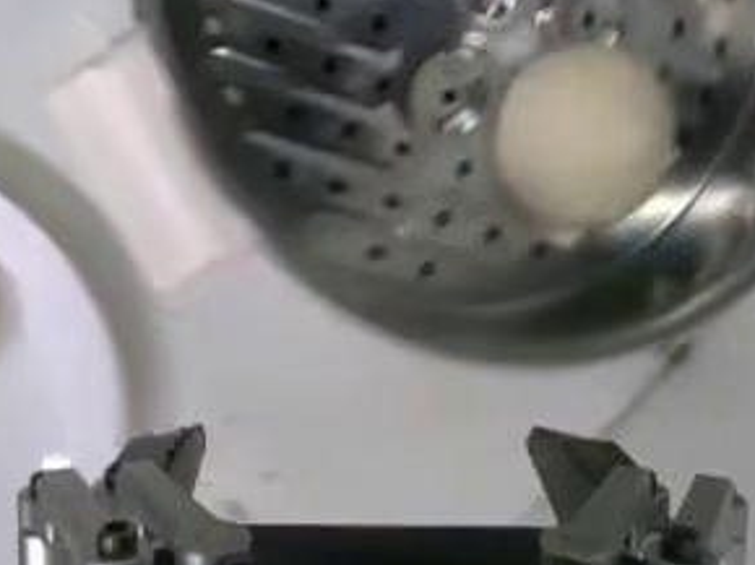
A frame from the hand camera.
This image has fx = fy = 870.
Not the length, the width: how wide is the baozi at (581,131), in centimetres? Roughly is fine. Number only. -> 8
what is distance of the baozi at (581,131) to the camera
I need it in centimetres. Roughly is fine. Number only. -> 35
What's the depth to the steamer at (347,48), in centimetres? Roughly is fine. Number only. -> 35
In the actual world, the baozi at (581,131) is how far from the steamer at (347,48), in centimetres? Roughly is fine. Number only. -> 10
